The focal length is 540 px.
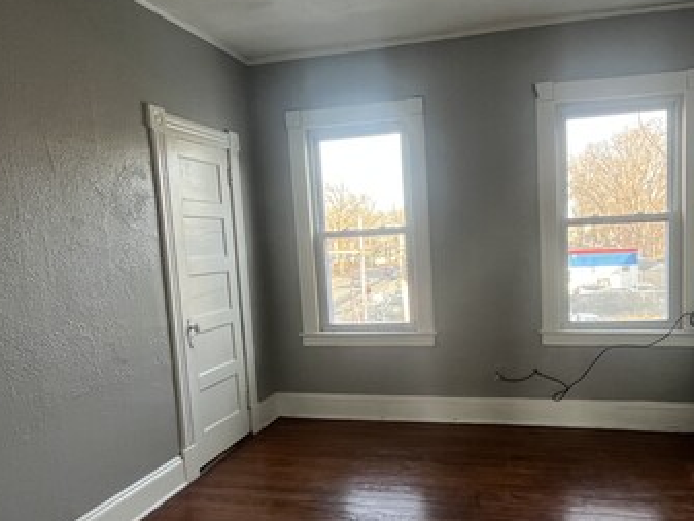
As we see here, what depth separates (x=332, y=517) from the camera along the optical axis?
2.53m

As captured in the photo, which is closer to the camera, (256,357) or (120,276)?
(120,276)

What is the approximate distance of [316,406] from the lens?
407 cm

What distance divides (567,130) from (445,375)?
1817mm

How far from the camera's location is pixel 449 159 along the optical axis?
143 inches

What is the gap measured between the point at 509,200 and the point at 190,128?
2002 mm

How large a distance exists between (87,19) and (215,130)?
0.99m

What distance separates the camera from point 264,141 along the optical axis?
4079 mm

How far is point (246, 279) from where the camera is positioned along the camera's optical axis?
3.87 meters

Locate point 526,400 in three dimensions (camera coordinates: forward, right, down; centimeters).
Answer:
(353, 124, 97)

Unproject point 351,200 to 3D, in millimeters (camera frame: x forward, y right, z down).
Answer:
(3948, 59, -407)

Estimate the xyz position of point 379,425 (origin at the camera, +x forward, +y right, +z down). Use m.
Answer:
(3.79, 0.26, 1.19)

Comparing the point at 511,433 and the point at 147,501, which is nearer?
the point at 147,501

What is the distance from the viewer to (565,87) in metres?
3.34

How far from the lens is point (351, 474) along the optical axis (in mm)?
2999

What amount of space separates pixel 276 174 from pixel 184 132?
2.84 feet

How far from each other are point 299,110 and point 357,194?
2.32 ft

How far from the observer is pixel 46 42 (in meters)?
2.52

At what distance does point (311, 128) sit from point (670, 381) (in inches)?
116

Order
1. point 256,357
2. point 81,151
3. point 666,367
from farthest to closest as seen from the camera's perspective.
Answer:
point 256,357, point 666,367, point 81,151

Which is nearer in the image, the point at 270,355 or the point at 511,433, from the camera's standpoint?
the point at 511,433

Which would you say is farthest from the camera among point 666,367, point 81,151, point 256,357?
point 256,357

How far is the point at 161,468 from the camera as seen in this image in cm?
293
